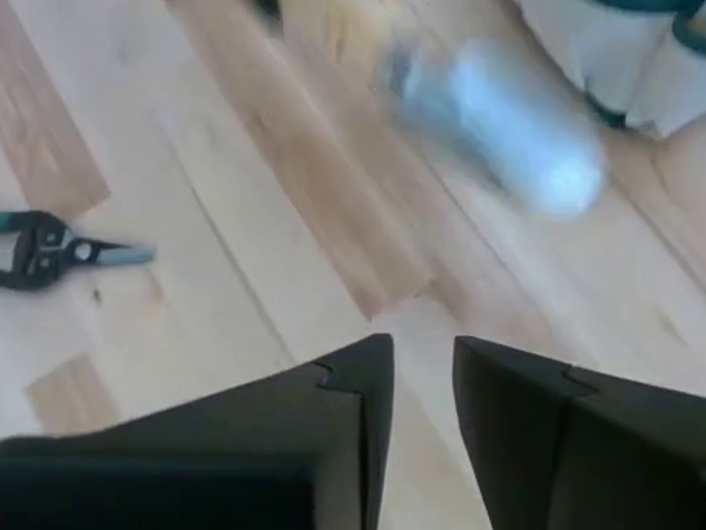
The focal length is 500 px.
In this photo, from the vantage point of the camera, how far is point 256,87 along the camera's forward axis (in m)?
0.313

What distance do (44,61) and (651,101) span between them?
1.185 ft

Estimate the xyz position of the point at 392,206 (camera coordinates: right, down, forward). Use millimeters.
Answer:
(22, -33, 284)

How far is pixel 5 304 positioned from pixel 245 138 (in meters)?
0.166

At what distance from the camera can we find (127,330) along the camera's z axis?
0.282 m

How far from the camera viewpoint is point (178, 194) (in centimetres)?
30.0

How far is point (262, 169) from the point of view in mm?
298

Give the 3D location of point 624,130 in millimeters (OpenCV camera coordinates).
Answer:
(156, -77, 281)

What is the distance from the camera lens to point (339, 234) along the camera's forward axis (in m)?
0.283

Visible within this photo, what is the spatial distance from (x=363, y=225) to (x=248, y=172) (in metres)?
0.076

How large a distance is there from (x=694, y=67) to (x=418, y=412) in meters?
0.197

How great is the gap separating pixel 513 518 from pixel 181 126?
0.294 metres

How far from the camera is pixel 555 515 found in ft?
0.210

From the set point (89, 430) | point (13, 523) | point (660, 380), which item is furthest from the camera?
point (89, 430)

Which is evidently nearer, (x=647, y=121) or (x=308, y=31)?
(x=647, y=121)

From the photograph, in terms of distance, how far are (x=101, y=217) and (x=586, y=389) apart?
0.982 ft

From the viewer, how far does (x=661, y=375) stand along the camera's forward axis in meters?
0.247

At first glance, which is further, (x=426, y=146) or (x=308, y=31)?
(x=308, y=31)

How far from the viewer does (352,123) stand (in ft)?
0.984

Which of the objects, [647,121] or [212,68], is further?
[212,68]

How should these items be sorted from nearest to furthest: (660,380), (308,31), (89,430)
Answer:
1. (660,380)
2. (89,430)
3. (308,31)

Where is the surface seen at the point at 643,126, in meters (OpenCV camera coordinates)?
(0.153, -0.073, 0.258)

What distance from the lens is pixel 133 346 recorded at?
279 mm
